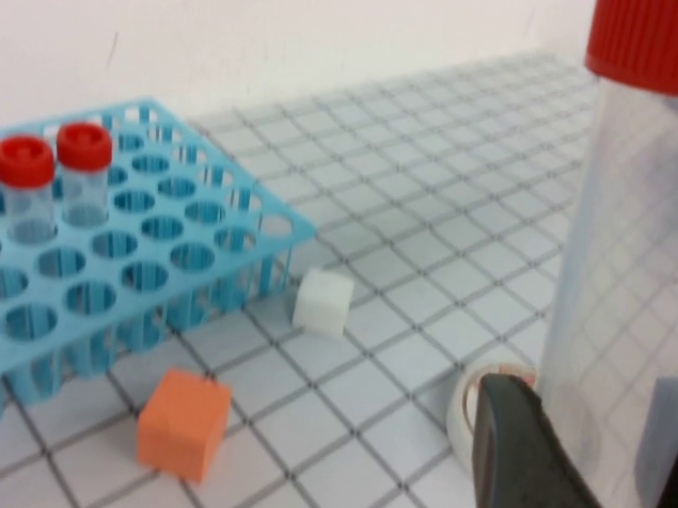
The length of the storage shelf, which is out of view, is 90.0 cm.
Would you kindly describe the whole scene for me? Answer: A rack with round holes stands on a white surface marked with a grid of dark lines, and it holds two clear tubes with red caps. An orange block, a small white block and a round white object lie nearby. On the right, a large red-capped tube is close to the camera, beside the dark gripper fingers.
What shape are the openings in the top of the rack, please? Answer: Round
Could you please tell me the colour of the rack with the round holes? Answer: Light blue
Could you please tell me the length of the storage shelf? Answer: 90.0 cm
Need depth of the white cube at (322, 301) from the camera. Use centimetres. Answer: 42.5 centimetres.
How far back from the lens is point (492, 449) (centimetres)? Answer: 8.7 centimetres.
